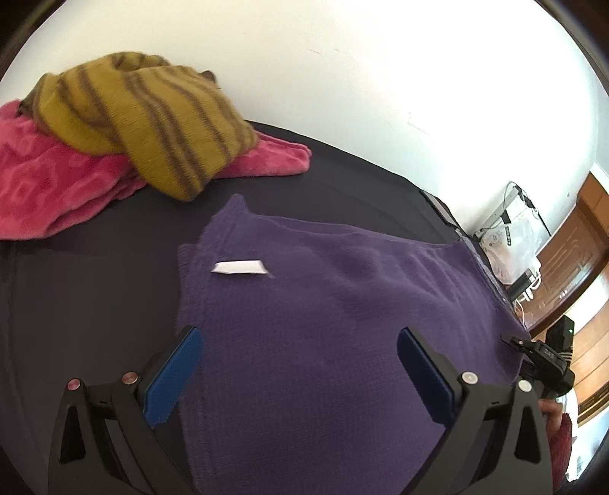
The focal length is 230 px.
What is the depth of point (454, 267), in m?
0.319
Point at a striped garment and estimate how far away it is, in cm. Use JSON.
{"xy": [153, 117], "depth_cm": 14.8}
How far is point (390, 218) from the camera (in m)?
0.406
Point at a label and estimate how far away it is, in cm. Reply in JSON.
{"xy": [239, 268], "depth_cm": 16.4}
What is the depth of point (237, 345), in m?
0.132
